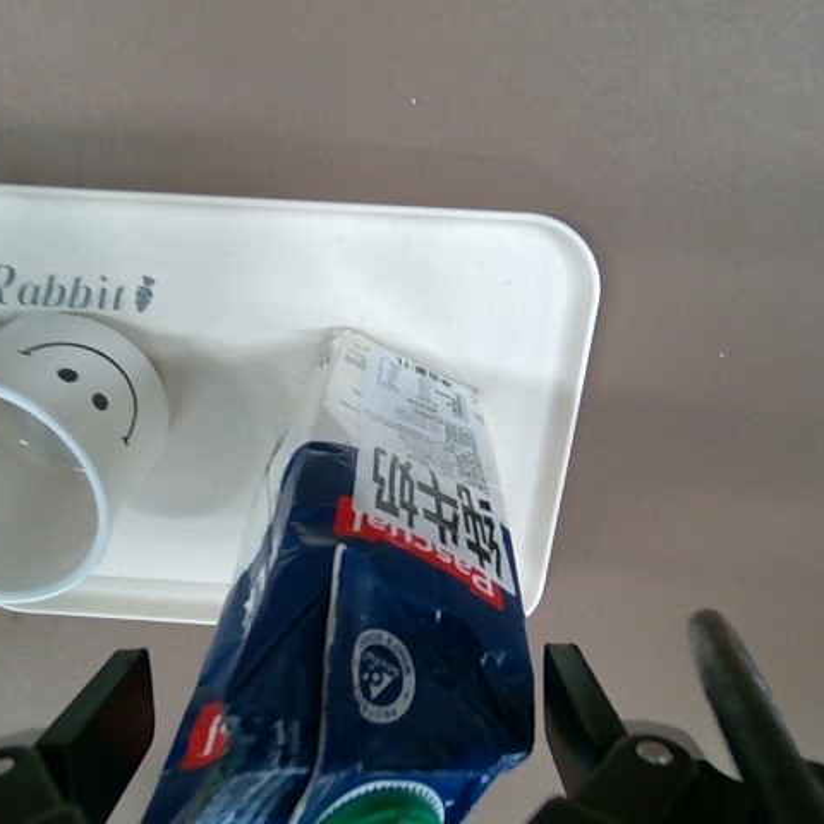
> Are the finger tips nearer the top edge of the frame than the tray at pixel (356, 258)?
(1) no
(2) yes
(1) no
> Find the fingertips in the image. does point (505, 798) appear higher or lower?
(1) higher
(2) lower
(2) lower
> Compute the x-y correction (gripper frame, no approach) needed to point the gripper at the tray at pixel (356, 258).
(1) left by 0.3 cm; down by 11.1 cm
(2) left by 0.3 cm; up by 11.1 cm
(2) left by 0.3 cm; up by 11.1 cm
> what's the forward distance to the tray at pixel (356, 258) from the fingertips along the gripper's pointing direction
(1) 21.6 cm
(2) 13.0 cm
(2) 13.0 cm
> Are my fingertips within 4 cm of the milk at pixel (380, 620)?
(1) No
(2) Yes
(2) Yes
